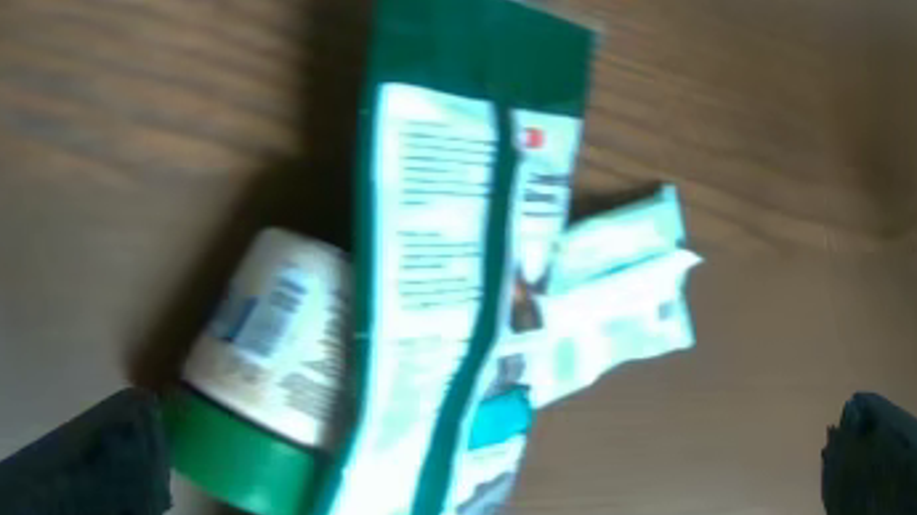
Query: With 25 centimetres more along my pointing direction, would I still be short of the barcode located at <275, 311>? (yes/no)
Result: No.
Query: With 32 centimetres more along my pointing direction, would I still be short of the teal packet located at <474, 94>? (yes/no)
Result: No.
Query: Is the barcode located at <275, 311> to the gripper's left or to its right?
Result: Easy: left.
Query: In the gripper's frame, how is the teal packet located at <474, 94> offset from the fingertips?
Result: It's 0.5 centimetres left, 4.7 centimetres down and 20.5 centimetres forward in the gripper's frame.
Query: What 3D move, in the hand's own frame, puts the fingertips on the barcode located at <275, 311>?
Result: In the gripper's frame, the offset from the fingertips to the barcode located at <275, 311> is 6.9 centimetres left, 10.1 centimetres down and 15.3 centimetres forward.
